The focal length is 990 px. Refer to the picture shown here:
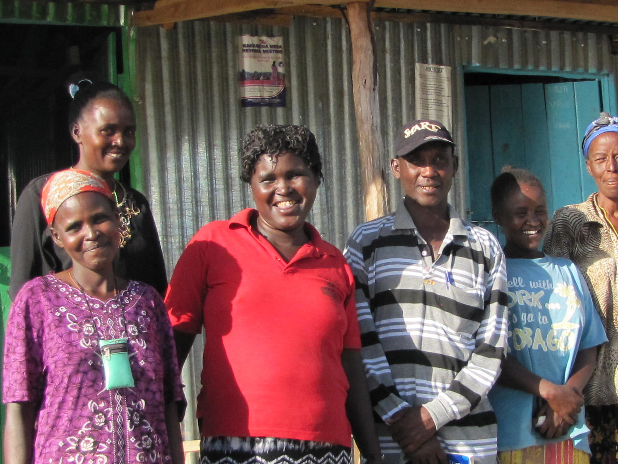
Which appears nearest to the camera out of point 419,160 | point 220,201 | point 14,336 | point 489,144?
point 14,336

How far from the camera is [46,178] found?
2.78 metres

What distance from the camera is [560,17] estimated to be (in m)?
5.41

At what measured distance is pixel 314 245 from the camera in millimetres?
2834

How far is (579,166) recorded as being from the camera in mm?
6317

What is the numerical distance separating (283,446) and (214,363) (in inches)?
11.5

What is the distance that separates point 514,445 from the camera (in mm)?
3138

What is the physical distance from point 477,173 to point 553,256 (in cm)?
321

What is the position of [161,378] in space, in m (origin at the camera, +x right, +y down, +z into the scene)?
(-0.38, 0.37, 2.56)

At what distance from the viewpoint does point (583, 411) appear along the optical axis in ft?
10.5

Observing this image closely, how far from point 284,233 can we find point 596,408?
1.37 metres

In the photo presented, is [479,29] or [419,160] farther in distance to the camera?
[479,29]

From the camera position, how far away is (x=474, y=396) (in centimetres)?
289

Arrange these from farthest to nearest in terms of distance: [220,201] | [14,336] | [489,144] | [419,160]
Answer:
1. [489,144]
2. [220,201]
3. [419,160]
4. [14,336]

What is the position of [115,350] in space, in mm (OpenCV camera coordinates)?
(-469, 290, 2460)

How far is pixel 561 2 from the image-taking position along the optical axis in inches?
209

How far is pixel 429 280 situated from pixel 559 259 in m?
0.58

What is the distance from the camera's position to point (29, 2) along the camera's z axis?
4.95 m

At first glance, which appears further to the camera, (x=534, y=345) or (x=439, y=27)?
(x=439, y=27)

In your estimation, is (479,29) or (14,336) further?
(479,29)

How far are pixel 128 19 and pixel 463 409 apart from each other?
10.1ft

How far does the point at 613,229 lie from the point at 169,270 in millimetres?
2579

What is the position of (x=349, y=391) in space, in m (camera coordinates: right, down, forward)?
(0.12, 0.47, 2.89)
